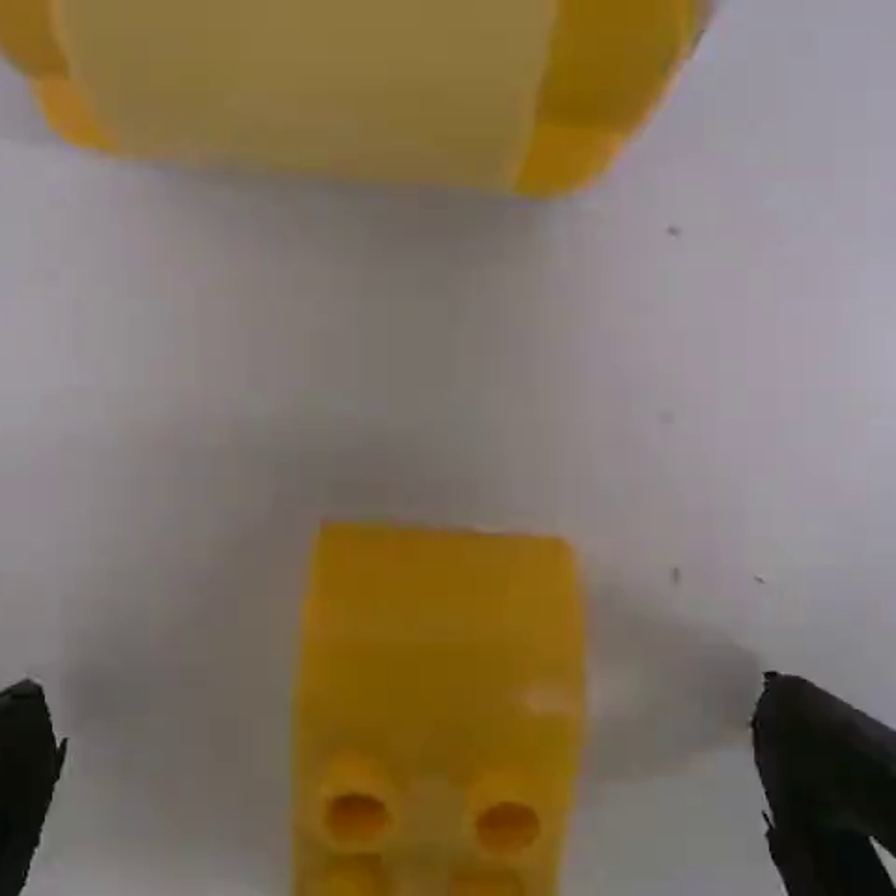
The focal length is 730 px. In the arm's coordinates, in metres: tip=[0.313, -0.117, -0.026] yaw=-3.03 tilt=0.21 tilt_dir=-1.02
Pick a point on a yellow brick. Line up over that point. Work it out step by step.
Yellow brick: at (443, 654)
Spot straight below the gripper: (408, 719)
Error right in the picture: about 0.005 m
Error up in the picture: about 0.019 m
Picture right, in the arm's axes = (cos(yaw), sin(yaw)) = (cos(-3.03), sin(-3.03)) = (-0.994, -0.111)
Picture up, in the arm's axes = (-sin(yaw), cos(yaw)) = (0.111, -0.994)
Move = error right * picture right + error up * picture up = 0.005 * (-0.994, -0.111) + 0.019 * (0.111, -0.994) = (-0.003, -0.019) m
Target = tip + move = (0.313, -0.117) + (-0.003, -0.019) = (0.310, -0.136) m
Length of the move = sqrt((-0.003)^2 + (-0.019)^2) = 0.019 m
Lined up before the move (within 0.02 m)? 0.019 < 0.02, so yes
